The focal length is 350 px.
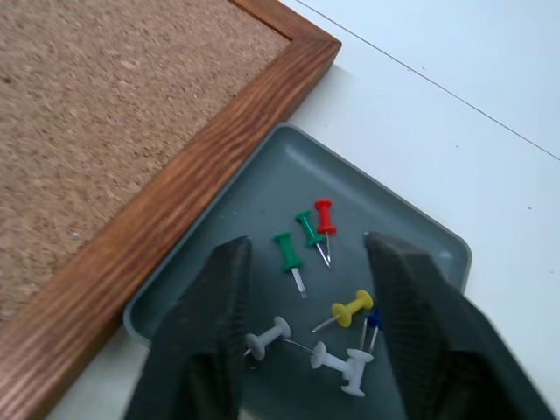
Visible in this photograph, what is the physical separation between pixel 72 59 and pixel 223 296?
0.10 m

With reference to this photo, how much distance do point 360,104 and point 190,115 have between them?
92 mm

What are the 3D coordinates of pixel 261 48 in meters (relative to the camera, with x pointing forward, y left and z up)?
(0.152, 0.007, 0.072)

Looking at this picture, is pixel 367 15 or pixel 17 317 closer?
pixel 17 317

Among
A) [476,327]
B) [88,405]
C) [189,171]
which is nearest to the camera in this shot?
[476,327]

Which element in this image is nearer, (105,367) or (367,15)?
(105,367)

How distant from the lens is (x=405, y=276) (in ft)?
0.24

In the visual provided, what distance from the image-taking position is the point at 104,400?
8.6cm

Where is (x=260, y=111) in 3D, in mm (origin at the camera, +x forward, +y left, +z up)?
(131, 7, 38)

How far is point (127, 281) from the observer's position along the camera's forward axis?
0.09m

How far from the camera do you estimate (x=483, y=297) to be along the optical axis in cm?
14.4

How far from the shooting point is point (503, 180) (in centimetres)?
18.6

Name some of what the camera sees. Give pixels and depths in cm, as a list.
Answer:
- pushpins [310, 228]: 12.6 cm
- tray [411, 220]: 14.2 cm

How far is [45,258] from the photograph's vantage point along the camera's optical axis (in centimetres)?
8.9

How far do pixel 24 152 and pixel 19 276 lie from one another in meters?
0.04

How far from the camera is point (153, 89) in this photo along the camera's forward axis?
0.404 ft

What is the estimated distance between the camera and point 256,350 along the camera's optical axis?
102 millimetres

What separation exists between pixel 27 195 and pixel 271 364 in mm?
85
